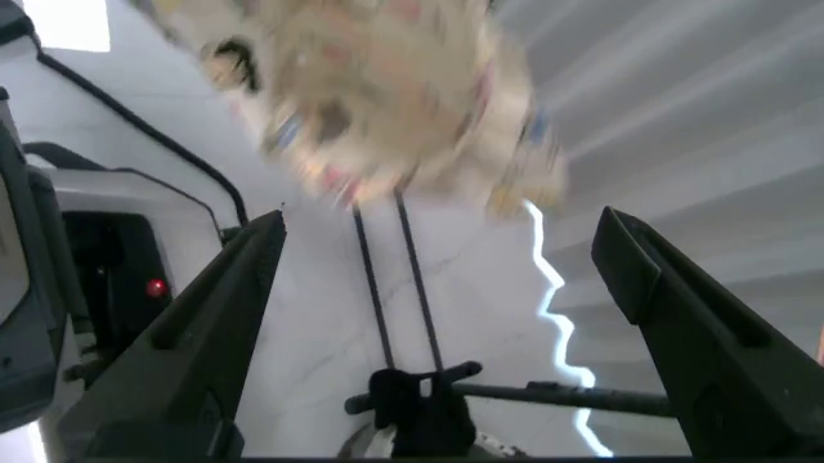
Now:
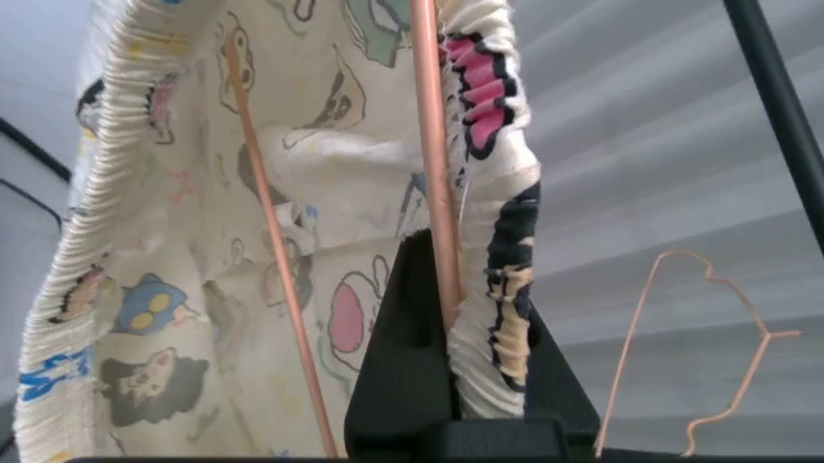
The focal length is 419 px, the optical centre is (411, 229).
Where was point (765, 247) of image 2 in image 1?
out of view
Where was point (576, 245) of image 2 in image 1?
[733, 169]
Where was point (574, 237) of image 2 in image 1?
[730, 160]
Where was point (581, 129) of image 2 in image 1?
[732, 26]
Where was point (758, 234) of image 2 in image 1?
out of view
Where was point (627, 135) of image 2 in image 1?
[805, 19]
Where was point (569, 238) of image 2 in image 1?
[723, 162]
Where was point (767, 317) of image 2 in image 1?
out of view
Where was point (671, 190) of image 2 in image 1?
out of view
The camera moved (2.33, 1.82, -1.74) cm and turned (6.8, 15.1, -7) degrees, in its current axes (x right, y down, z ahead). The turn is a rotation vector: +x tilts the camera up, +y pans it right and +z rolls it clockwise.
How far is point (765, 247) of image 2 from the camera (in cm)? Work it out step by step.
Match in image 1: out of view, so can't triangulate
Estimated depth ≈ 84.3 cm
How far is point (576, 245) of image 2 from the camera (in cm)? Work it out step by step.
Match in image 1: (733, 169)
Lens distortion: small
With the camera's turn undone = (733, 169) rotated by (-6.8, -15.1, 7) degrees = (584, 252)
Parallax in x = 584 - 576 = 8 px, too small to triangulate
Estimated depth ≈ 112.0 cm
